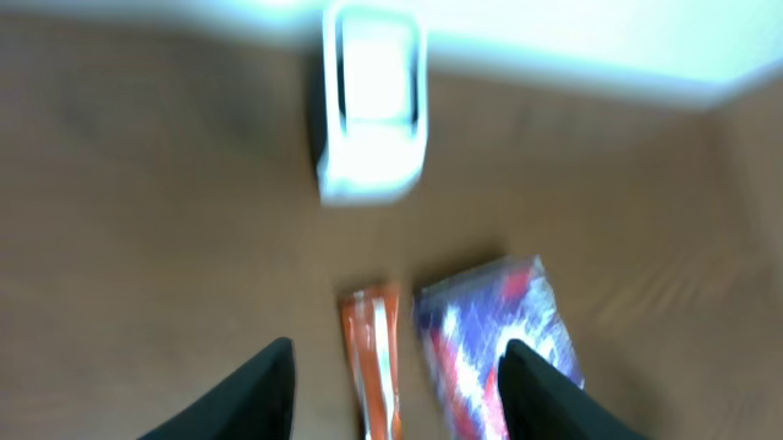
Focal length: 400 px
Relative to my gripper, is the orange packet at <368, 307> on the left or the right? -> I'd say left.
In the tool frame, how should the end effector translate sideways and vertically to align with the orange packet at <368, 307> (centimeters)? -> Move the gripper 2.1 centimeters left and 14.7 centimeters down.
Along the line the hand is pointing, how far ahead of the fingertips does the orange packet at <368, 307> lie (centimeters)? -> Something like 20.6 centimeters.
